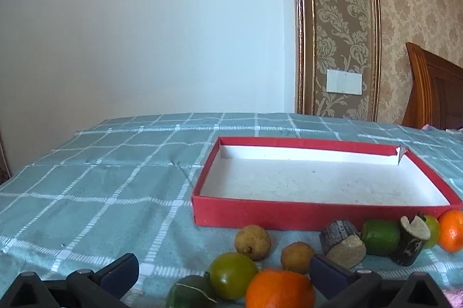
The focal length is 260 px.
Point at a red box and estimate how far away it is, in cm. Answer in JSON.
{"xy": [276, 180], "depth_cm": 32.9}
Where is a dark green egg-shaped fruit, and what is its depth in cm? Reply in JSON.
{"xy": [191, 301], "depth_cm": 13.5}
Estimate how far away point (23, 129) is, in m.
0.800
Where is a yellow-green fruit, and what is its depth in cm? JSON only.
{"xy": [232, 271], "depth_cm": 16.0}
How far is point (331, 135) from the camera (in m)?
0.519
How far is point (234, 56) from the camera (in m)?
0.843
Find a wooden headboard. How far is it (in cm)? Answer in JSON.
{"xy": [435, 97], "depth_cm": 87.3}
